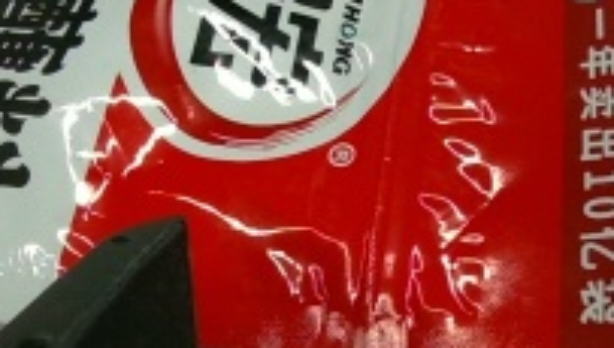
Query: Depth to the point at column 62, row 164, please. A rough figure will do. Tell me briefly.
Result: The distance between the lens and the point at column 62, row 164 is 13 cm.
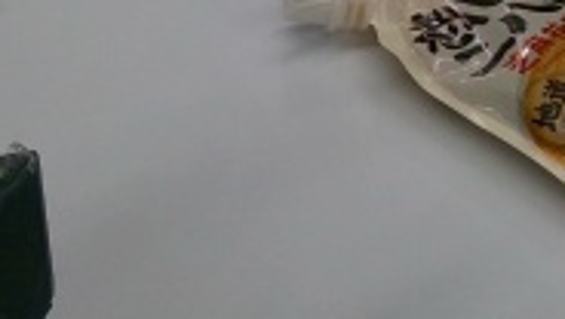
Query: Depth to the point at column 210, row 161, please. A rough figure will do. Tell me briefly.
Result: The distance between the lens and the point at column 210, row 161 is 20 cm.
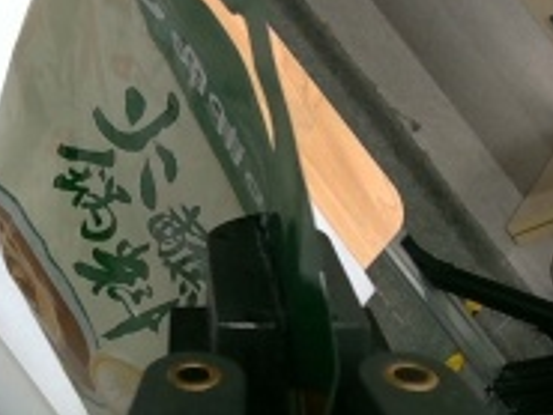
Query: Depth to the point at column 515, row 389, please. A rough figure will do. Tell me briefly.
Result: The distance between the lens and the point at column 515, row 389 is 129 cm.
